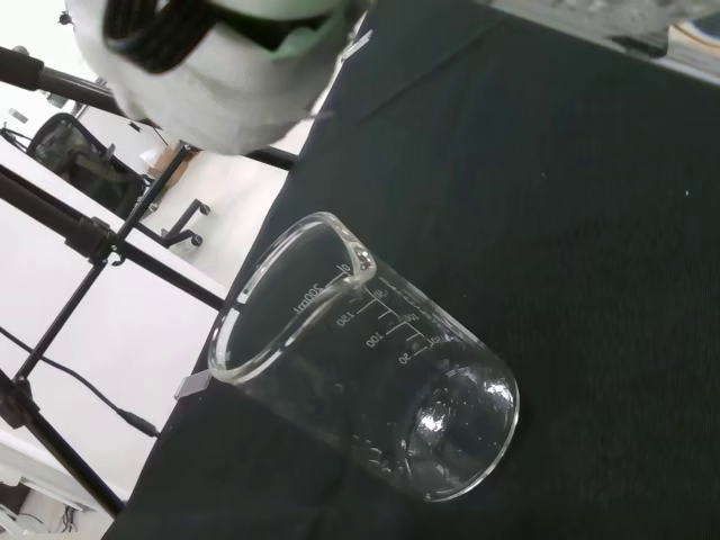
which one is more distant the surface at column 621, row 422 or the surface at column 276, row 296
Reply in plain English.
Of the surface at column 621, row 422 and the surface at column 276, row 296, the more distant from the viewpoint is the surface at column 276, row 296.
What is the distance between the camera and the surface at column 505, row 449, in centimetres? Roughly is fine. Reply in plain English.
Along the camera's viewing axis, the surface at column 505, row 449 is 24 cm out.
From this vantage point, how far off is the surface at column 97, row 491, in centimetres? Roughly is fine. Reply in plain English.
The surface at column 97, row 491 has a depth from the camera of 69 cm.
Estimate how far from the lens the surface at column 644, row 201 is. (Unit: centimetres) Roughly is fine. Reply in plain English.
The surface at column 644, row 201 lies at roughly 27 cm from the camera.
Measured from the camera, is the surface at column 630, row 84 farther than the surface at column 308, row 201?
no
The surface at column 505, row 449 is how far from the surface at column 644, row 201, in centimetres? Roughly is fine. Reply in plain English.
The surface at column 644, row 201 and the surface at column 505, row 449 sit about 11 cm from each other.
